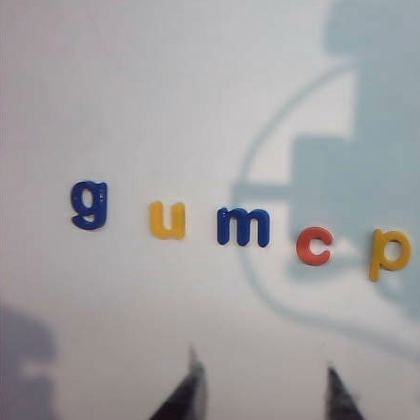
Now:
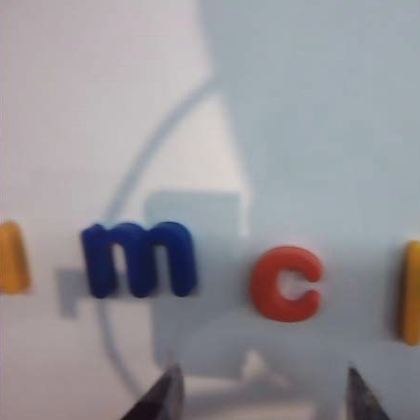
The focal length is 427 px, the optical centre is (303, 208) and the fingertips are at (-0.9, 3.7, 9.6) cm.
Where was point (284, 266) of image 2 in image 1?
[314, 237]
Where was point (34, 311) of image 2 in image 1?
[185, 249]
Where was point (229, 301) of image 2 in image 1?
[285, 252]
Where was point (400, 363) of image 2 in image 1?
[367, 292]
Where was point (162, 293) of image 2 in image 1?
[253, 245]
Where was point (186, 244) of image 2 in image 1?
[267, 221]
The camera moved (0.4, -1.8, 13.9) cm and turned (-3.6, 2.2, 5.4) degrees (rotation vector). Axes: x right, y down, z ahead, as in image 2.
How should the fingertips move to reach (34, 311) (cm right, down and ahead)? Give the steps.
Same point in image 1: (185, 249)
Lens distortion: small
Corrected for the turn = (185, 249) rotated by (3.6, -2.2, -5.4) degrees = (171, 234)
Parallax in x = 171 − 34 = 137 px
Pixels from centre = 171 − 303 = -132 px
Depth = (focal length × move right − pixels from centre × move ahead) ÷ parallax = (427 × 0.4 − (-132) × 13.9) ÷ 137 = (170.8 − (-1834.8)) ÷ 137 = 2005.6 ÷ 137 = 14.6 cm
Right of the camera = (x − centre x) × depth ÷ focal length = (34 − 303) × 14.6 ÷ 427 = -9.2 cm
Down from the camera = (y − centre y) × depth ÷ focal length = (311 − 208) × 14.6 ÷ 427 = 3.5 cm
Offset = (right, down, depth) − fingertips = (-9.2, 3.5, 14.6) − (-0.9, 3.7, 9.6) = (-8.3, -0.2, 5.0) cm
Would the fingertips close on that exact spot? no
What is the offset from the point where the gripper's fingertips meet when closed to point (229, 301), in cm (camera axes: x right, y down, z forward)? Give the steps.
Same point in image 1: (285, 252)
Lens distortion: small
Corrected for the turn = (285, 252) rotated by (3.6, -2.2, -5.4) degrees = (272, 227)
Parallax in y = 227 − 301 = -74 px
Pixels from centre = 227 − 208 = 19 px
Depth = (focal length × move down − pixels from centre × move ahead) ÷ parallax = (427 × (-1.8) − 19 × 13.9) ÷ (-74) = (-768.6 − 264.1) ÷ (-74) = -1032.7 ÷ (-74) = 14.0 cm
Right of the camera = (x − centre x) × depth ÷ focal length = (229 − 303) × 14.0 ÷ 427 = -2.4 cm
Down from the camera = (y − centre y) × depth ÷ focal length = (301 − 208) × 14.0 ÷ 427 = 3.0 cm
Offset = (right, down, depth) − fingertips = (-2.4, 3.0, 14.0) − (-0.9, 3.7, 9.6) = (-1.5, -0.7, 4.4) cm
Would the fingertips close on that exact spot? no
